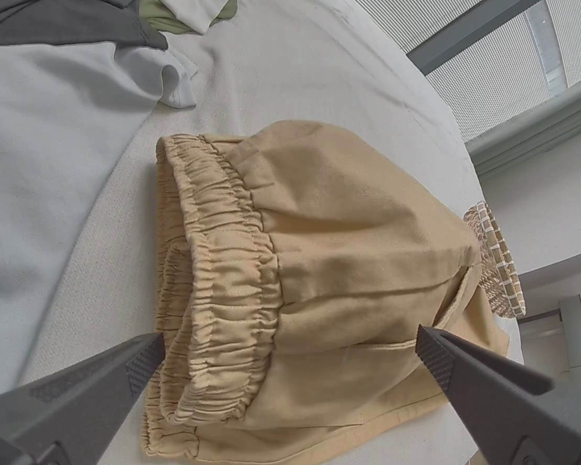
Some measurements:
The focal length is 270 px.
Operator: does pixel (260, 40) sit further than 0.5 meters away from the lens
Robot: No
Operator: Please estimate how far pixel (196, 15) lies from pixel (442, 255). Roughly is fine. Reply in plain English.
Robot: The distance is about 0.32 meters.
Operator: Work out which of pixel (200, 153) and pixel (509, 308) is closer to the camera. Reply in plain English.
Robot: Pixel (200, 153), I think.
Operator: how far between pixel (260, 40) and pixel (200, 153)
Roughly is fine. Reply in plain English.
Robot: About 0.26 meters.
Operator: Can you tell how far pixel (442, 255) is from the camera? Roughly is fine. Reply in plain English.
Robot: Pixel (442, 255) sits about 0.12 meters away.
Operator: How far off is pixel (154, 120) from pixel (509, 308)? Roughly is fine. Reply in plain English.
Robot: Around 0.65 meters, point to point.
Operator: Checking: how far is pixel (196, 15) from my camera right now? Roughly is fine. Reply in plain English.
Robot: I'd say 0.23 meters.
Operator: Camera distance of pixel (154, 120)? Roughly is fine. Reply in plain English.
Robot: The depth is 0.18 meters.
